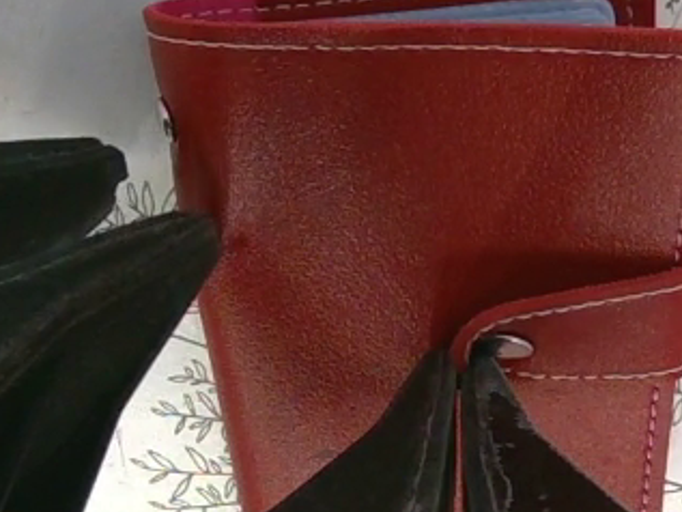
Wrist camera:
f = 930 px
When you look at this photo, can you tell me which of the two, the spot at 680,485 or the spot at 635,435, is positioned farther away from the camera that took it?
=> the spot at 680,485
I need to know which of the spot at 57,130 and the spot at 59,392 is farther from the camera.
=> the spot at 57,130
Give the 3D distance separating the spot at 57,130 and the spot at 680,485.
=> around 13.0 centimetres
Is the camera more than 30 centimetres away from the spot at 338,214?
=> no
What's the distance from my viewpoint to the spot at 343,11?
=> around 13.7 centimetres
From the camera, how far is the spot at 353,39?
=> around 12.6 centimetres
